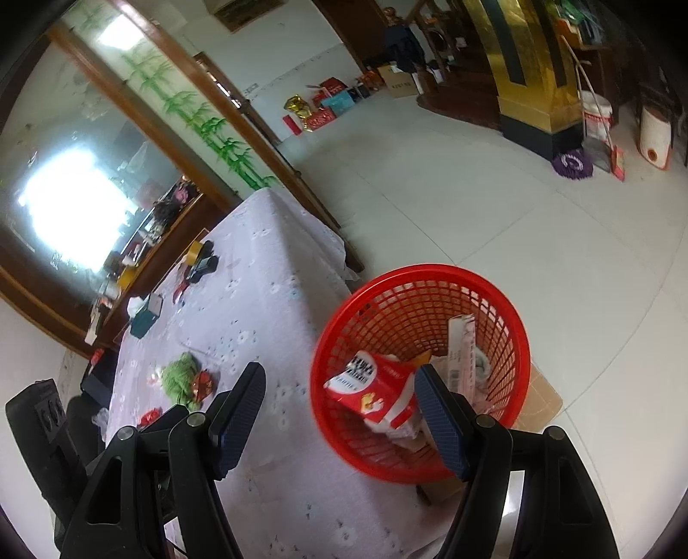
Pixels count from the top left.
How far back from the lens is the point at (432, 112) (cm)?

The camera is 202 centimetres from the point at (432, 112).

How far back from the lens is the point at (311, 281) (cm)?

The camera is 46 centimetres from the point at (311, 281).

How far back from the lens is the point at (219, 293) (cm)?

The camera is 53 centimetres from the point at (219, 293).

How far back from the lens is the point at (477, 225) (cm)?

The camera is 118 centimetres from the point at (477, 225).

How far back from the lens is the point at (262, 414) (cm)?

The camera is 30 centimetres from the point at (262, 414).

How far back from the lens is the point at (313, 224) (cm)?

The camera is 82 centimetres from the point at (313, 224).

